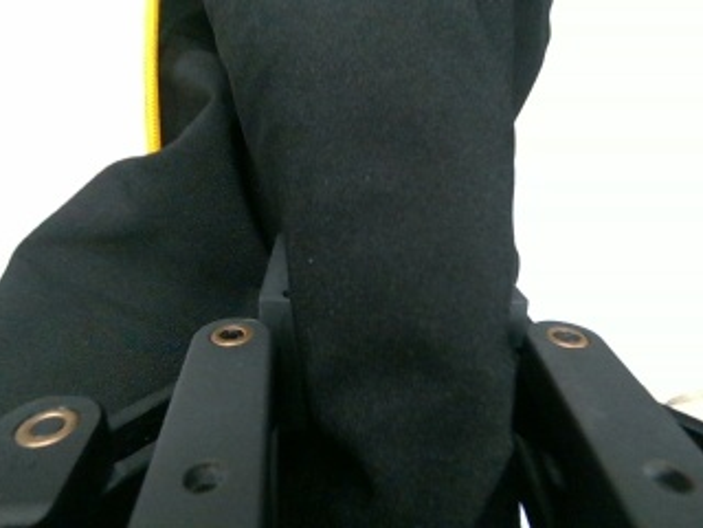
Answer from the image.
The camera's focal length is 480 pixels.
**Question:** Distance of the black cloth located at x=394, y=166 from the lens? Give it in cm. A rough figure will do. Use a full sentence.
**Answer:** The depth at the black cloth located at x=394, y=166 is 7 cm.

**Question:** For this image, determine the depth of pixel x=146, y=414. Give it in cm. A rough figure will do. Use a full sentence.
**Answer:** The camera sees pixel x=146, y=414 at a depth of 7 cm.

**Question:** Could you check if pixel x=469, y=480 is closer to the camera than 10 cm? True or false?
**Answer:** true

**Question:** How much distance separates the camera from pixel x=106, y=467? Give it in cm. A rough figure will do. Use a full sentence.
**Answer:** Pixel x=106, y=467 lies at roughly 6 cm from the camera.

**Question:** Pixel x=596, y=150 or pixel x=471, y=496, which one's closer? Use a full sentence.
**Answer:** In the comparison between pixel x=471, y=496 and pixel x=596, y=150, the closer to the camera is pixel x=471, y=496.

